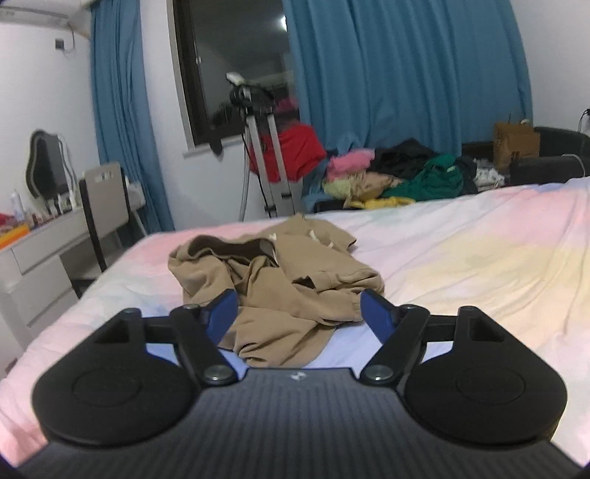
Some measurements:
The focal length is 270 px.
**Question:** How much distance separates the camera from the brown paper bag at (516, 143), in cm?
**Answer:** It's roughly 105.5 cm from the lens.

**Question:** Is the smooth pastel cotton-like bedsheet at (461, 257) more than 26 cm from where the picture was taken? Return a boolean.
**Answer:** true

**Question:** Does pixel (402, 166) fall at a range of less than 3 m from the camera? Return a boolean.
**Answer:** true

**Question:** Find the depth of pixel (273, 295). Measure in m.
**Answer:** It's about 0.314 m away.

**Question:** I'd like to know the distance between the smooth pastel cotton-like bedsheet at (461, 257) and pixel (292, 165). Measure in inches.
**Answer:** Close to 39.3 in.

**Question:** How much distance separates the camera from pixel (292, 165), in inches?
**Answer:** About 49.4 in from the camera.

